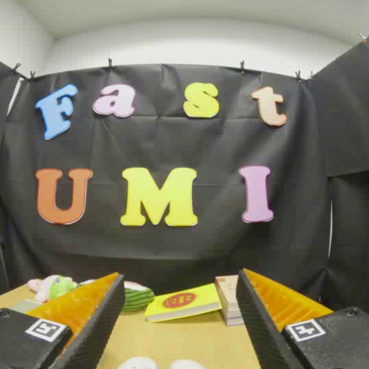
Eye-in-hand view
the table at x=210, y=348 distance from viewpoint: 45.5 cm.
distance from camera to the tan wooden tabletop at x=182, y=341: 50.2 cm.
point x=305, y=285 distance from viewpoint: 87.8 cm.
distance the table at x=210, y=348 to the tan wooden tabletop at x=182, y=341: 9.6 cm.
d(point x=167, y=200, point x=47, y=215): 60.7 cm.
